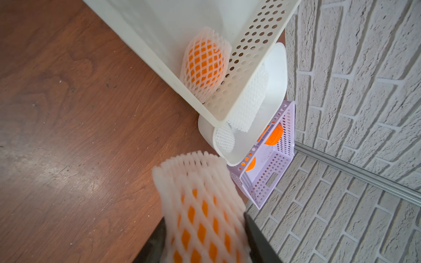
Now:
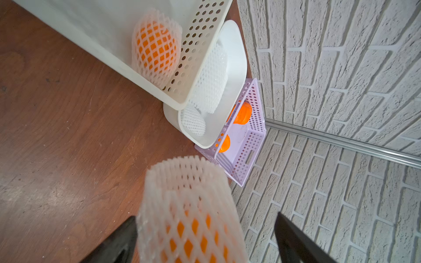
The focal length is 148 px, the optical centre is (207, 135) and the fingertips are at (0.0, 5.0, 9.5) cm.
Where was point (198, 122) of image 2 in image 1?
[229, 138]
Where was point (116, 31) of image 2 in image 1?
[170, 46]
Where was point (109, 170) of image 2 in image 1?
[140, 173]
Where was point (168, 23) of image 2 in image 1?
[221, 42]
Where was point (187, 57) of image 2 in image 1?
[231, 75]
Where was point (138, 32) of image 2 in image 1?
[191, 49]
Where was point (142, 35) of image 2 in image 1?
[196, 52]
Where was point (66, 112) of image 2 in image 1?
[116, 115]
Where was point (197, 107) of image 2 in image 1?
[229, 123]
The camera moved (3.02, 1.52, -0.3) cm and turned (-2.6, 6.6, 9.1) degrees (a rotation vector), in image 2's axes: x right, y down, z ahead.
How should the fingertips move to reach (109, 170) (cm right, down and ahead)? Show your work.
Match in image 1: (140, 173)
Lens distortion: small
Without the rotation = (140, 173) rotated by (2.6, -6.6, -9.1) degrees = (126, 180)
Disparity in x = 126 - 109 = 17 px
Pixels from centre = 126 - 207 = -81 px
Depth = (focal length * move right - pixels from centre * move ahead) / disparity = (148 * 3.02 - (-81) * (-0.3)) / 17 = (446.96 - 24.3) / 17 = 422.66 / 17 = 24.9 cm
Right of the camera: about -16.4 cm
Down from the camera: about 5.6 cm
Offset = (right, down, depth) - fingertips = (-16.4, 5.6, 24.9) - (0.0, 5.0, 9.5) = (-16.4, 0.6, 15.4) cm
Would the fingertips close on that exact spot? no
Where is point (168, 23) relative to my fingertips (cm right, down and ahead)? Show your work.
Match in image 1: (221, 42)
Lens distortion: small
Without the rotation = (221, 42) rotated by (2.6, -6.6, -9.1) degrees = (188, 32)
Disparity in x = 188 - 168 = 20 px
Pixels from centre = 188 - 207 = -19 px
Depth = (focal length * move right - pixels from centre * move ahead) / disparity = (148 * 3.02 - (-19) * (-0.3)) / 20 = (446.96 - 5.7) / 20 = 441.26 / 20 = 22.1 cm
Right of the camera: about -5.7 cm
Down from the camera: about -15.8 cm
Offset = (right, down, depth) - fingertips = (-5.7, -15.8, 22.1) - (0.0, 5.0, 9.5) = (-5.7, -20.8, 12.6) cm
Would the fingertips close on that exact spot? no
